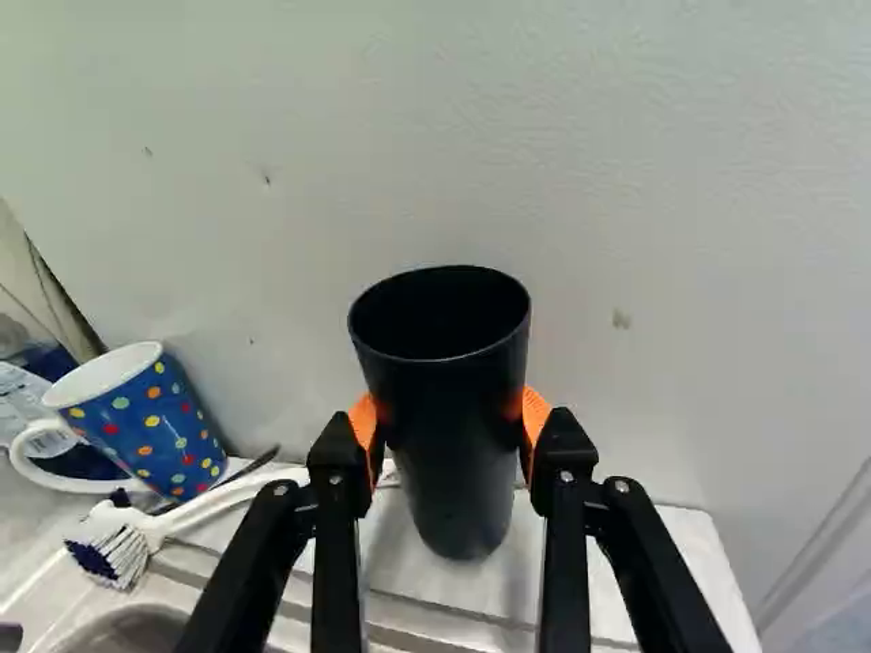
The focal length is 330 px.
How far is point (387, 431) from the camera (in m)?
0.144
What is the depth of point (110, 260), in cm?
26.3
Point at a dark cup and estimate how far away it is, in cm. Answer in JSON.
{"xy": [440, 333], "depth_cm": 18.5}
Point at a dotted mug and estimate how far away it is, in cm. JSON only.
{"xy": [128, 400], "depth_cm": 25.6}
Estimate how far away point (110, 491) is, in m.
0.281
